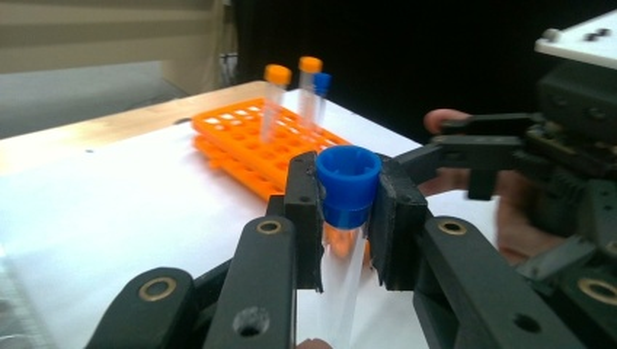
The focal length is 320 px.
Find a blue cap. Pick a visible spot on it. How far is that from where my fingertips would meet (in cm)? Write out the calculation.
Where the fingertips would meet: at (336, 179), depth ≈ 11.2 cm
Blue cap: at (348, 163), depth ≈ 10.9 cm
Ahead = object depth - fingertip depth = 10.9 - 11.2 = -0.3 cm
Right of the fingertips ≈ 0.4 cm
Down from the fingertips ≈ -0.6 cm
Distance = √(ahead² + right² + down²) = √((-0.3)² + 0.4² + (-0.6)²) = 0.8 cm
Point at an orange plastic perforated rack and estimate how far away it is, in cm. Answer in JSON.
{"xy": [253, 160], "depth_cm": 31.7}
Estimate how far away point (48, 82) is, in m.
1.84
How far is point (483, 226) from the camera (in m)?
0.38
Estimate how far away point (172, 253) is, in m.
0.27
